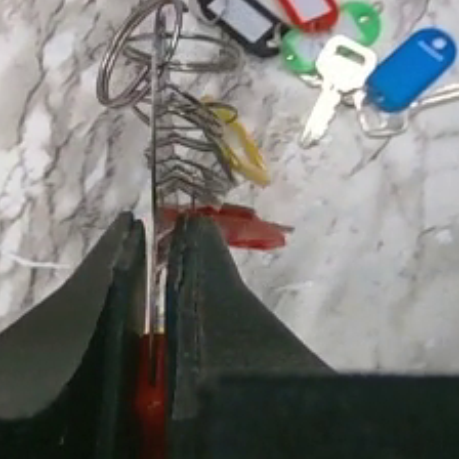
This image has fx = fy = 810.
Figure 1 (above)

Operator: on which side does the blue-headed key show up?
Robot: right
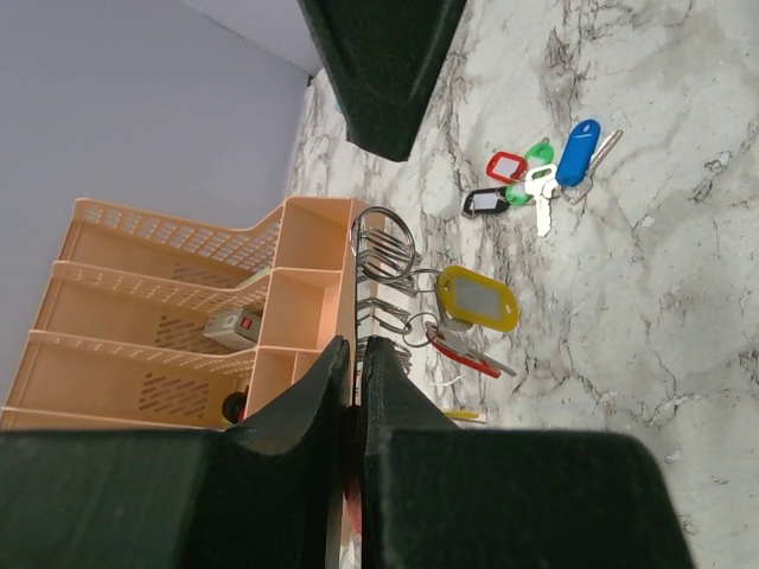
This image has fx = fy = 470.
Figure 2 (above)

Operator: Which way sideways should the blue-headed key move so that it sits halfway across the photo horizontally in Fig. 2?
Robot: left
